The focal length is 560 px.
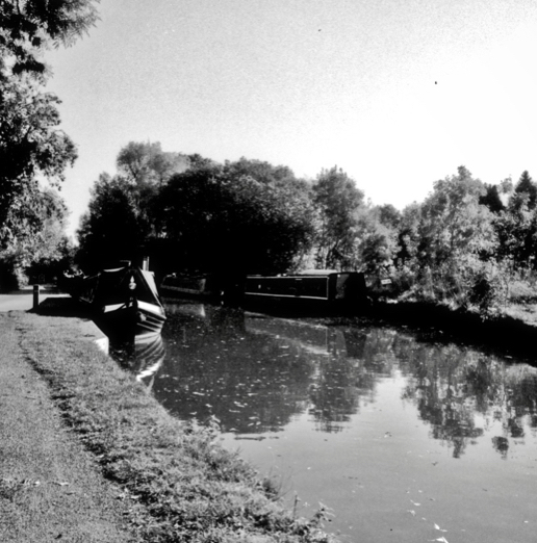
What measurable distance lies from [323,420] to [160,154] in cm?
3811

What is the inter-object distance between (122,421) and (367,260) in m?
26.3

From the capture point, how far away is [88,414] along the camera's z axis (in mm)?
6449

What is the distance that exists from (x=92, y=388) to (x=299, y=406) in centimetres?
322

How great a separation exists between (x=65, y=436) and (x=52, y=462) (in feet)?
2.66

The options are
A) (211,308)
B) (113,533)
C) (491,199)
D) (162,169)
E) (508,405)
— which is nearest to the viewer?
(113,533)

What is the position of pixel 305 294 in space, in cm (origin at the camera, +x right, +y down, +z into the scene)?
(183, 116, 2780)

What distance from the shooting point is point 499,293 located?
17.2m

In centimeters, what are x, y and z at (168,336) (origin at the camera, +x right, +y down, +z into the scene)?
(-321, 208, 1780)

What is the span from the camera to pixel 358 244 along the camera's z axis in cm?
4310

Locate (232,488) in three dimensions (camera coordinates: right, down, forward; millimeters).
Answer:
(-309, 1863, 4789)

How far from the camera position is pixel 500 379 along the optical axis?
444 inches

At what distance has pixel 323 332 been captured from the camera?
1916cm

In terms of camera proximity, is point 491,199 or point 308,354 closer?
point 308,354

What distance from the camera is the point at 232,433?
24.1ft

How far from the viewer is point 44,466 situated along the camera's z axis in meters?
4.85

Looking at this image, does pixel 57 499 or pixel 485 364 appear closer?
pixel 57 499

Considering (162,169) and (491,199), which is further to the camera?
(491,199)

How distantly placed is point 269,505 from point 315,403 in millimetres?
4710

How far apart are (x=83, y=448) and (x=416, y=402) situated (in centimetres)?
601

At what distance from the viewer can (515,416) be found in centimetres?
870

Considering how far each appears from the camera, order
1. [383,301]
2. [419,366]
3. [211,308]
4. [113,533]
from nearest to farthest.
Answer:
[113,533] → [419,366] → [383,301] → [211,308]

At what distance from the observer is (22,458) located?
4982mm
